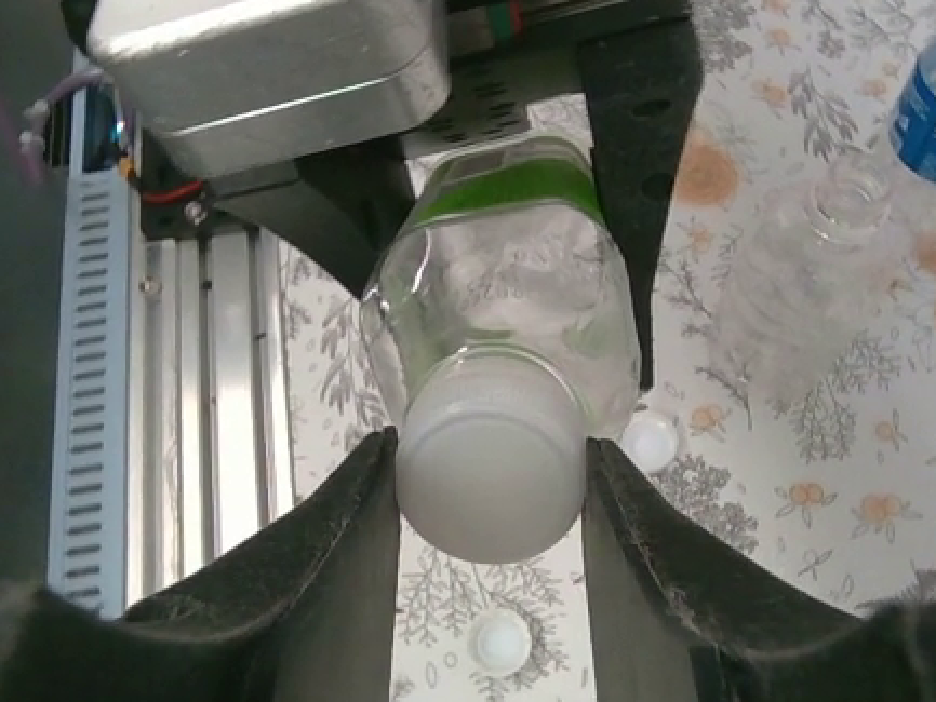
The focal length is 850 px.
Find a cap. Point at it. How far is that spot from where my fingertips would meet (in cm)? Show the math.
Where the fingertips would meet: at (495, 456), depth ≈ 14.9 cm
Cap: at (493, 435), depth ≈ 13.3 cm
Ahead = object depth - fingertip depth = 13.3 - 14.9 = -1.6 cm
Right of the fingertips ≈ 0.0 cm
Down from the fingertips ≈ -0.5 cm
Distance = sqrt(ahead^2 + right^2 + down^2) = sqrt((-1.6)^2 + 0.0^2 + (-0.5)^2) = 1.7 cm
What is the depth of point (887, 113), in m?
0.521
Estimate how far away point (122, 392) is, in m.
0.472
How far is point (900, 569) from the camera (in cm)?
41.3
